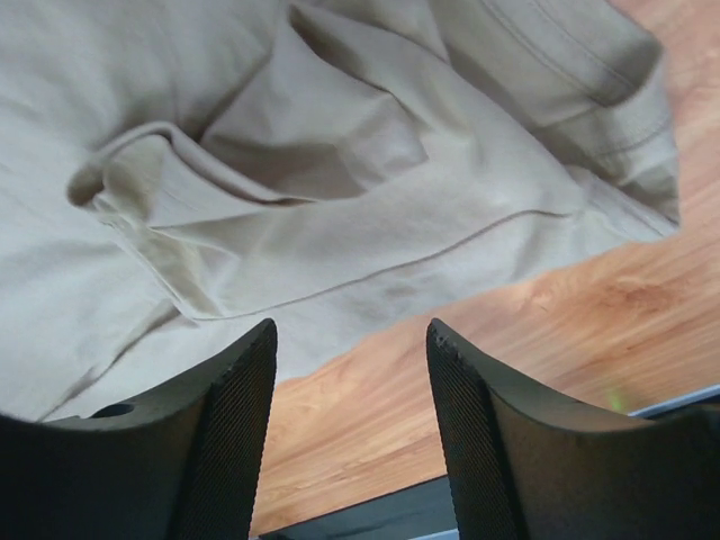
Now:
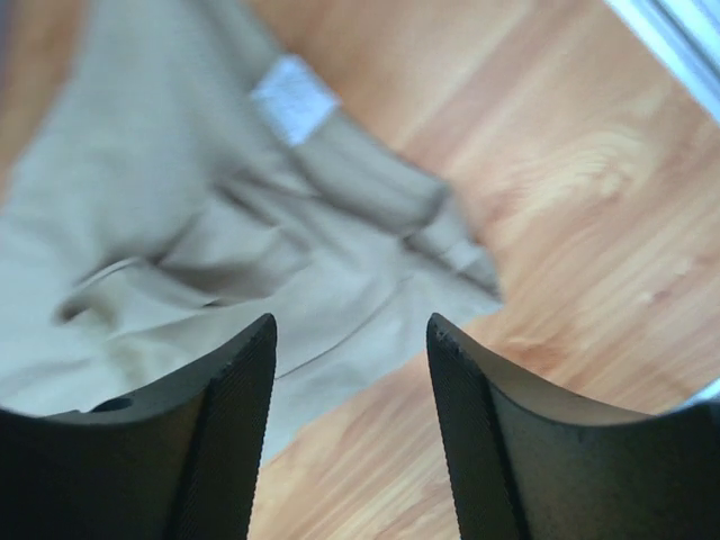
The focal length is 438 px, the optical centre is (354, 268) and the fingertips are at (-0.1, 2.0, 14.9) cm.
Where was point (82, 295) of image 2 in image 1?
[100, 168]
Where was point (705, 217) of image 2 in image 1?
out of view
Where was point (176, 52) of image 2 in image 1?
out of view
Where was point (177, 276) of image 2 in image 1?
[226, 156]
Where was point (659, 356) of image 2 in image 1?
out of view
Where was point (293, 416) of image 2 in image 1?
[359, 325]
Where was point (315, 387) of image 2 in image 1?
[392, 297]
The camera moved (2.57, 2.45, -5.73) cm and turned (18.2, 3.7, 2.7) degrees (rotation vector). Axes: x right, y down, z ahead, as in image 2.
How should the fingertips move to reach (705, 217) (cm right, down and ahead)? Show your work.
In image 1: out of view, so can't triangulate
Depth ≈ 24.0 cm
Right of the camera ≈ 19.6 cm
Down from the camera ≈ -2.8 cm
From the fingertips = (right, down, depth) - fingertips = (19.6, -2.8, 24.0) - (-0.1, 2.0, 14.9) = (19.7, -4.8, 9.1) cm
Between the fingers? no
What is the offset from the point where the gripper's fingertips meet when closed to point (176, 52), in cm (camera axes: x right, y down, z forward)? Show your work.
In image 1: out of view, so can't triangulate
Depth ≈ 20.1 cm
Right of the camera ≈ -8.3 cm
Down from the camera ≈ -10.1 cm
From the fingertips = (right, down, depth) - fingertips = (-8.3, -10.1, 20.1) - (-0.1, 2.0, 14.9) = (-8.2, -12.1, 5.2) cm
Between the fingers? no
